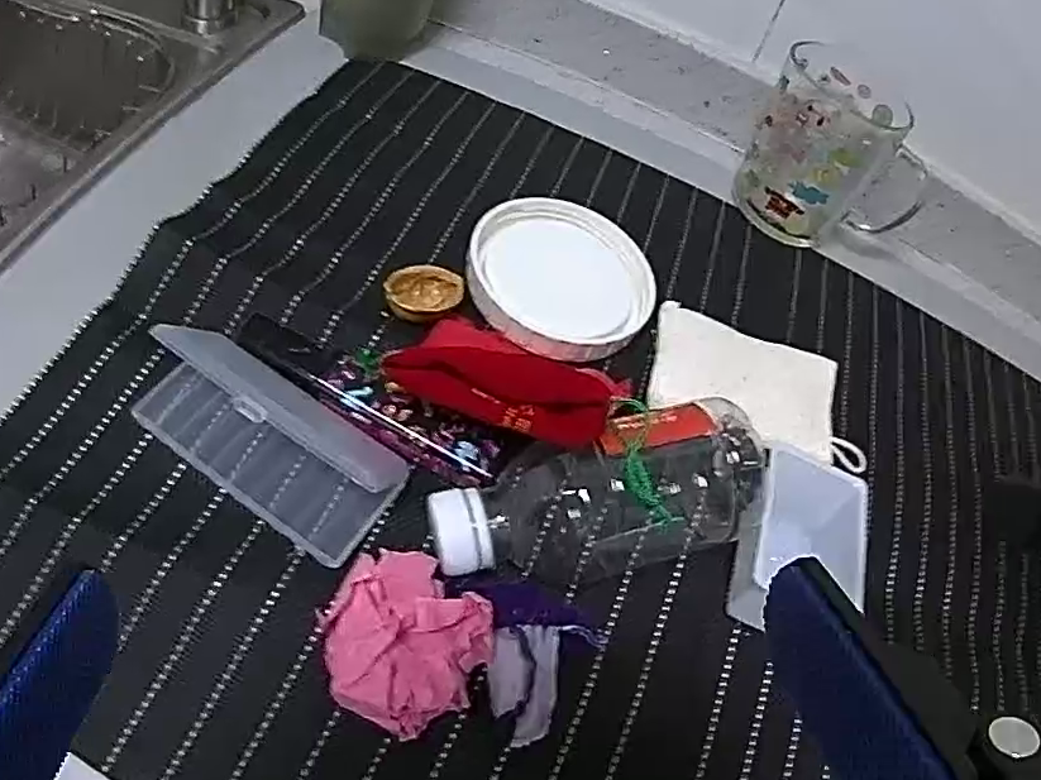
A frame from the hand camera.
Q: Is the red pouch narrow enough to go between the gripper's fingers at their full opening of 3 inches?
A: Yep.
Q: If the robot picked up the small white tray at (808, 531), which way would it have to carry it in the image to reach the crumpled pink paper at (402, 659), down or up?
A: Down.
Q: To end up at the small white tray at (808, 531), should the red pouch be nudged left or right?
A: Right.
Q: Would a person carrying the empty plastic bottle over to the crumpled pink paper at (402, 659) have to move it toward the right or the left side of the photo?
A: Left.
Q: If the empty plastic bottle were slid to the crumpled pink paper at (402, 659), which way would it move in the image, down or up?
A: Down.
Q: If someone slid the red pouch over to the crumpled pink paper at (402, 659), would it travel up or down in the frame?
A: Down.
